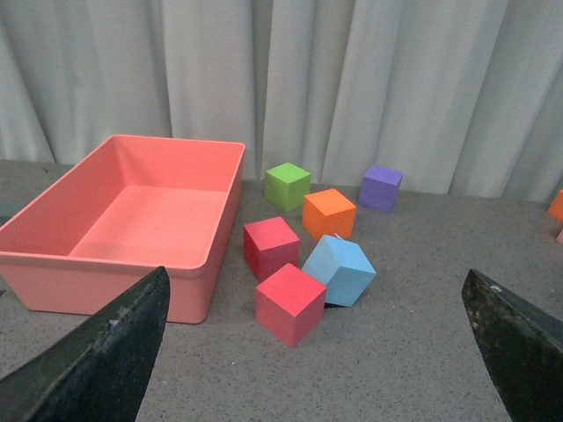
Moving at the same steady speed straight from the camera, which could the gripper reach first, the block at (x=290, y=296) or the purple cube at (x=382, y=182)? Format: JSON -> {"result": "the block"}
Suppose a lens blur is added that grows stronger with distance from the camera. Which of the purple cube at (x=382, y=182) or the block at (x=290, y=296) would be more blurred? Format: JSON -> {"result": "the purple cube"}
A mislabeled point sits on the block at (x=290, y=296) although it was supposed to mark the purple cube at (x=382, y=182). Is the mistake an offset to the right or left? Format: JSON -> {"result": "left"}
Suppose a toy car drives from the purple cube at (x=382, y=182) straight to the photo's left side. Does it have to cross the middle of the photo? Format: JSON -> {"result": "yes"}
